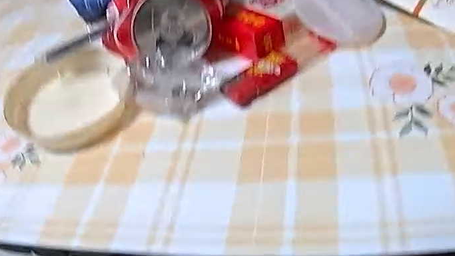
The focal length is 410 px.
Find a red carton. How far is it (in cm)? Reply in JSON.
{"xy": [260, 19], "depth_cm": 26.0}
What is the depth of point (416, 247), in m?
0.149
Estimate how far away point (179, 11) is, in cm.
24.5
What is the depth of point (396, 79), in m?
0.221
